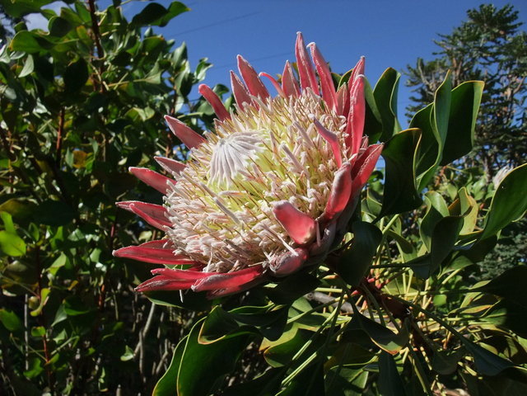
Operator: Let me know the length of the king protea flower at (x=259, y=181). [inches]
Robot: 7.6 in
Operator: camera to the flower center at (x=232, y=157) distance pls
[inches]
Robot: 14.5 in
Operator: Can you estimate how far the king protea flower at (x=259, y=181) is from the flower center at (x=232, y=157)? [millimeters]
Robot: 27 mm
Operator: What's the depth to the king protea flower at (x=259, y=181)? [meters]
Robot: 0.357 m
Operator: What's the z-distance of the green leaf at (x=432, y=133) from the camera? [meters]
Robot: 0.344 m
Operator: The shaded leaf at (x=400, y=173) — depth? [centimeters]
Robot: 32.6 cm
